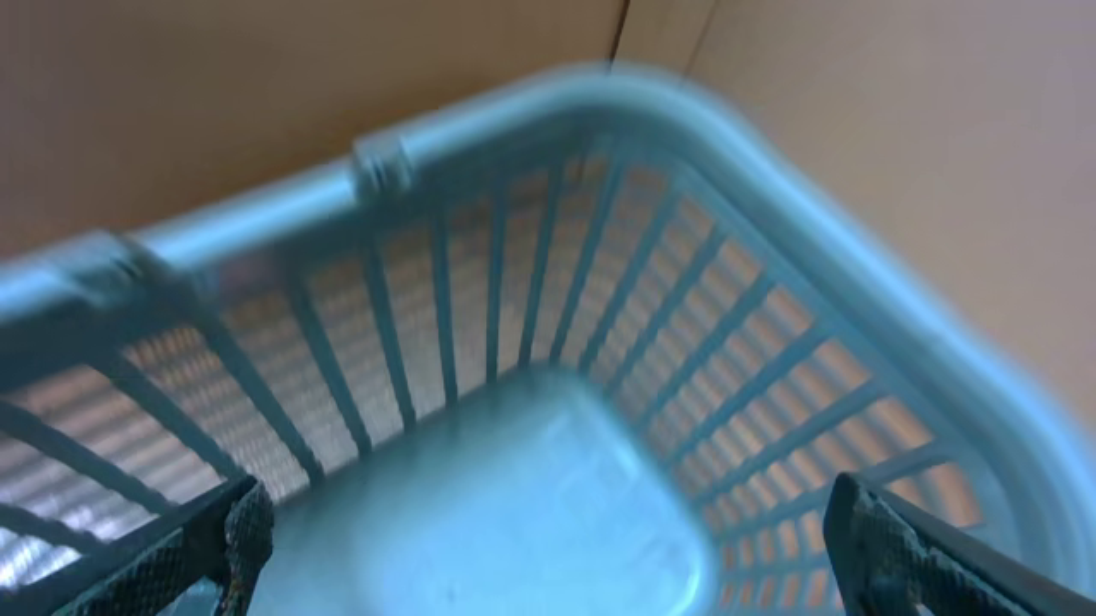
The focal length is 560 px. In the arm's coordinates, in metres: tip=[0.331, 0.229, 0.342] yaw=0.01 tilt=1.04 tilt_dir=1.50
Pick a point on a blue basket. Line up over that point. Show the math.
Blue basket: at (687, 118)
Going straight down, the gripper lands: below the picture
Offset right in the picture ~ 0.082 m
Offset up in the picture ~ 0.213 m
Picture right, in the arm's axes = (cos(yaw), sin(yaw)) = (cos(0.01), sin(0.01)) = (1.000, 0.010)
Picture up, in the arm's axes = (-sin(yaw), cos(yaw)) = (-0.010, 1.000)
Move = offset right * picture right + offset up * picture up = 0.082 * (1.000, 0.010) + 0.213 * (-0.010, 1.000) = (0.080, 0.214) m
Goal = tip + move = (0.331, 0.229) + (0.080, 0.214) = (0.411, 0.443) m
Distance to move = sqrt(0.080**2 + 0.214**2) = 0.228 m
Lined up before moving (within 0.02 m)? 0.228 >= 0.02, so no
